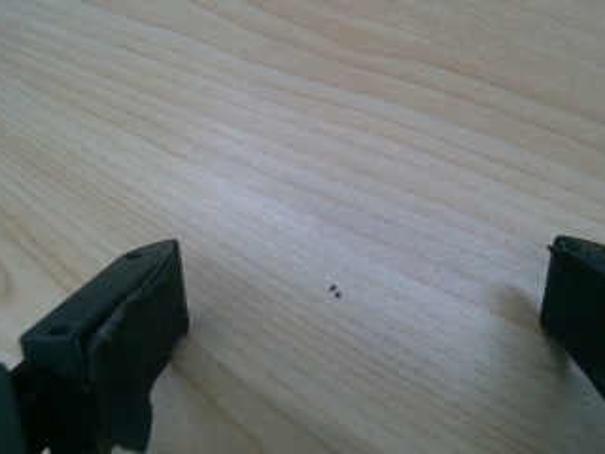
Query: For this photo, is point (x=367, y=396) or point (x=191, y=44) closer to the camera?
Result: point (x=367, y=396)
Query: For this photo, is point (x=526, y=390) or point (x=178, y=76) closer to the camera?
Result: point (x=526, y=390)
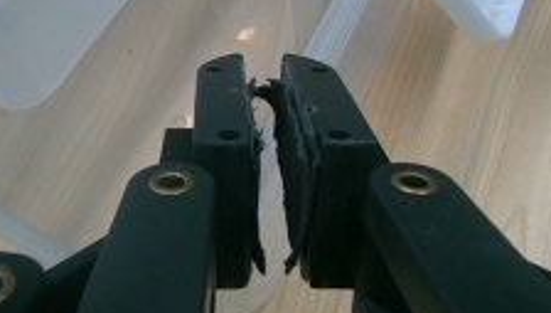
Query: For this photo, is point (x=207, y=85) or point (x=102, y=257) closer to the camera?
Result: point (x=102, y=257)
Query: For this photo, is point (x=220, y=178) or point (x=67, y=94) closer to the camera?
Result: point (x=220, y=178)
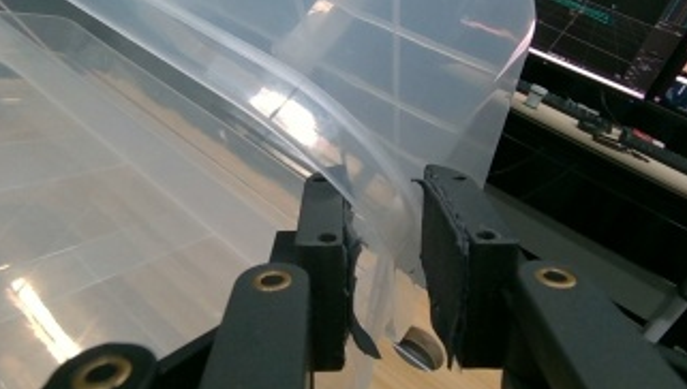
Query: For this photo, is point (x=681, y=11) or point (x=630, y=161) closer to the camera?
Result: point (x=630, y=161)
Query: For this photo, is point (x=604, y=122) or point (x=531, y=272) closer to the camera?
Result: point (x=531, y=272)
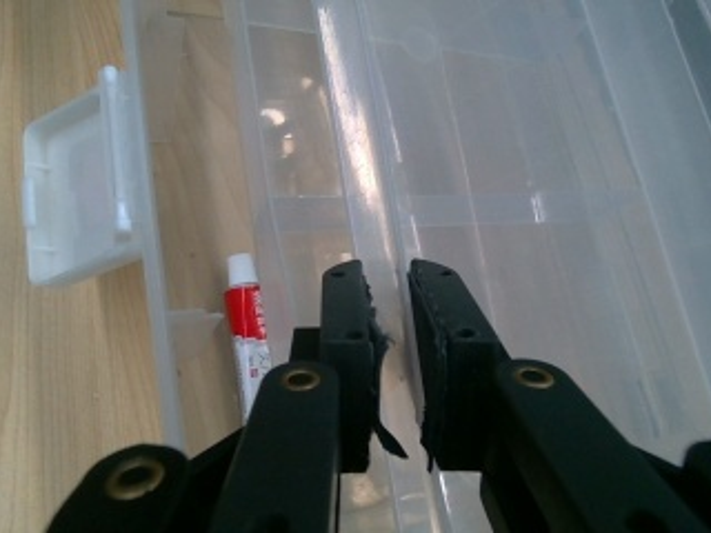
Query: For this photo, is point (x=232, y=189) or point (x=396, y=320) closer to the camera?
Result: point (x=396, y=320)
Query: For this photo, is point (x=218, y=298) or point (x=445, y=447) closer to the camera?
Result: point (x=445, y=447)
